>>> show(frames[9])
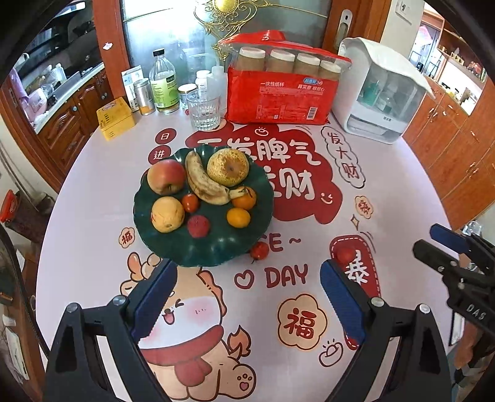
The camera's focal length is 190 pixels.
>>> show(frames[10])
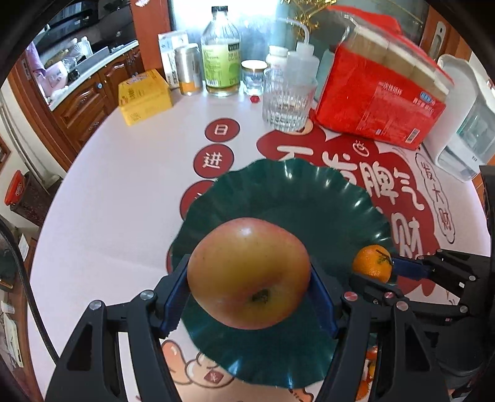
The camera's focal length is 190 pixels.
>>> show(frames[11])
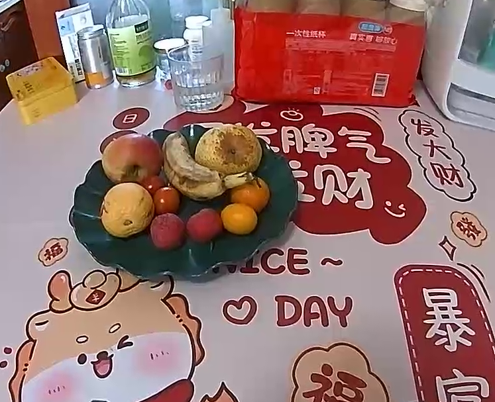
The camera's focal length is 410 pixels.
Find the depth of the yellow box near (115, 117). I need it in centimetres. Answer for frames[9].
39.3 centimeters
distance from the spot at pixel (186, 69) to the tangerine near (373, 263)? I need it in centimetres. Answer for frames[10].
42.7 centimeters
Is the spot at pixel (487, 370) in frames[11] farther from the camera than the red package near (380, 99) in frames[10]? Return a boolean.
true
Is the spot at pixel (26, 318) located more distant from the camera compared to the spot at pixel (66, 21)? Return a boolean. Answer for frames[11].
false
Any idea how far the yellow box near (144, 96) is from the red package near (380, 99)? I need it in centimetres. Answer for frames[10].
40.4 centimeters
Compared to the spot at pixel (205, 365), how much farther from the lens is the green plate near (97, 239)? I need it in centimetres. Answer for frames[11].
8.2 centimeters
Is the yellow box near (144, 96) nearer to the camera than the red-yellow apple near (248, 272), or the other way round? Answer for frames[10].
the red-yellow apple
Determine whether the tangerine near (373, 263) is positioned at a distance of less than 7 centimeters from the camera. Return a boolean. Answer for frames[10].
false
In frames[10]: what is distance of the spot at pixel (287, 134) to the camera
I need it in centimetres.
28.0 centimeters
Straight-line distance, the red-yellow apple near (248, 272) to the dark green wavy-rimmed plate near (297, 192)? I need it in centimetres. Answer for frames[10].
15.6 centimeters
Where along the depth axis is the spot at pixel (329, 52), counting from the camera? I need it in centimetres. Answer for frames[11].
55.5 centimeters
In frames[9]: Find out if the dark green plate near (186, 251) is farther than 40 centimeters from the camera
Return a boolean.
false
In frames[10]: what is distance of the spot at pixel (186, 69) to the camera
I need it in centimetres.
28.9 centimeters
